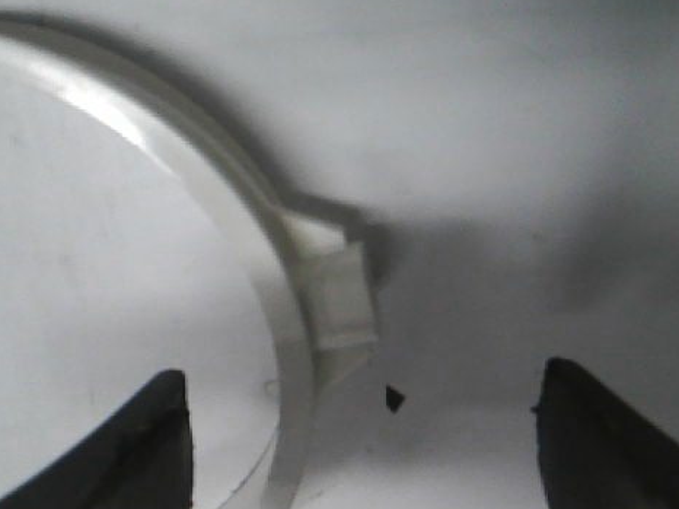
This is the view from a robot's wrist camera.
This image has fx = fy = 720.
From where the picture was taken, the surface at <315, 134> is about 13.2 cm away.
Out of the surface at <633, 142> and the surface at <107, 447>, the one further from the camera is the surface at <633, 142>.
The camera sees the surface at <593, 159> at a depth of 13.2 cm.
